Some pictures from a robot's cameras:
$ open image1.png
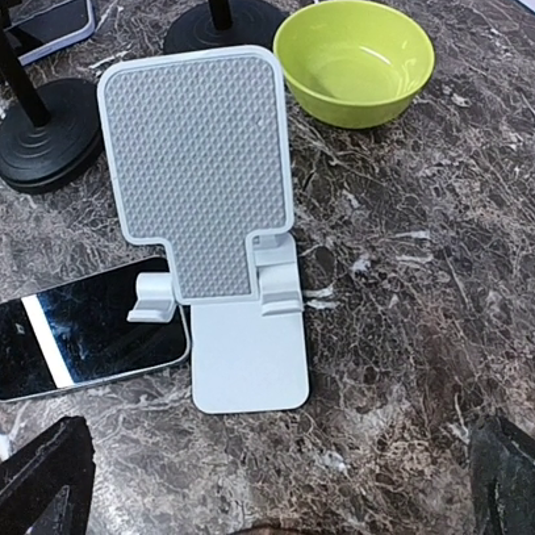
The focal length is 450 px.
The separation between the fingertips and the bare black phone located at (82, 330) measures 21cm.
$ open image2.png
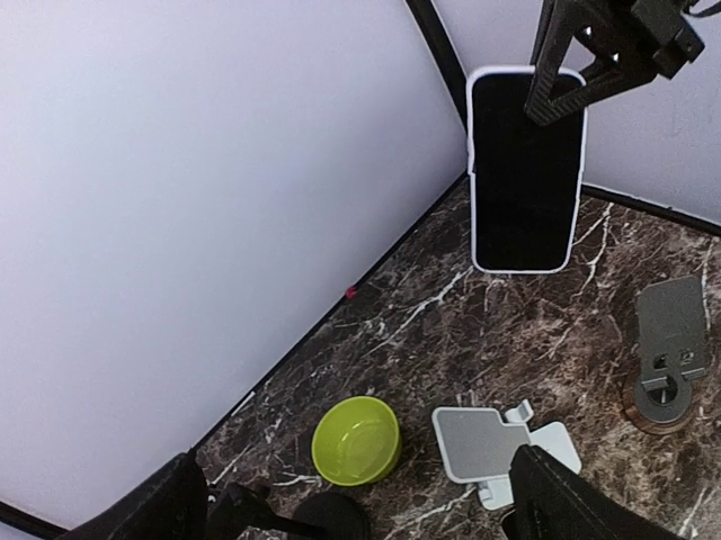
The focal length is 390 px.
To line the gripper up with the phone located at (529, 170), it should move 11cm to the right and 6cm up.
